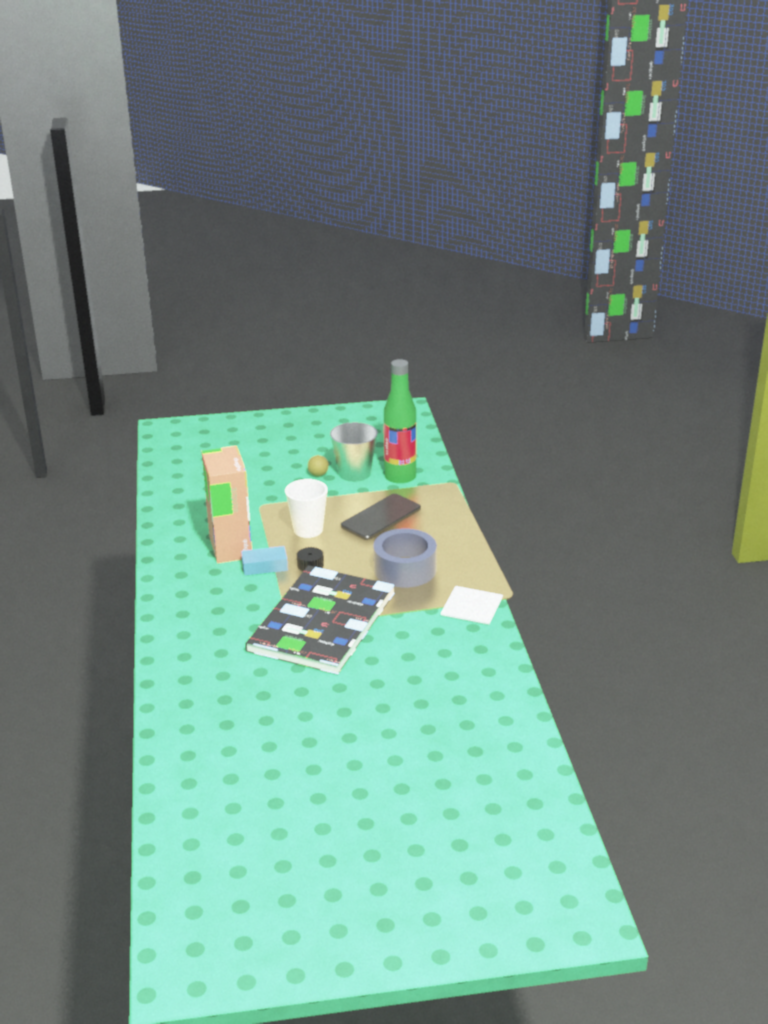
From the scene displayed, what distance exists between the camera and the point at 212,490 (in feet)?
7.075

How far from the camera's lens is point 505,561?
363.0 cm

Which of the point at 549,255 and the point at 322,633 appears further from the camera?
the point at 549,255

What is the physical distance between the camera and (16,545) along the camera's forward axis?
3.729 meters

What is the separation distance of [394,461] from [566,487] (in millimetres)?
1626

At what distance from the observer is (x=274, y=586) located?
2.171 metres

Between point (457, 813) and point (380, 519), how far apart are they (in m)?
0.718

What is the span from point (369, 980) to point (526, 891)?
0.230 metres

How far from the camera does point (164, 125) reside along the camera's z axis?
6265mm

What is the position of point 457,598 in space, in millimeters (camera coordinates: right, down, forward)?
(118, 139, 2126)

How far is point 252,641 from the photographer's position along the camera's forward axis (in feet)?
6.603

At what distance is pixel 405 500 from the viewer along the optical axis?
2.378 metres

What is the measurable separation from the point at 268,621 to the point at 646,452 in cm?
234.4

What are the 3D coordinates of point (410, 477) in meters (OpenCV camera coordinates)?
(0.049, -0.064, 2.452)

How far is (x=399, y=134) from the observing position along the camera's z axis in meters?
5.564

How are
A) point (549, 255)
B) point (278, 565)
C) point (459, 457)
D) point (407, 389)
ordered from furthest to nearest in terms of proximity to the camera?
point (549, 255) > point (459, 457) > point (407, 389) > point (278, 565)

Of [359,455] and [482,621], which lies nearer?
[482,621]
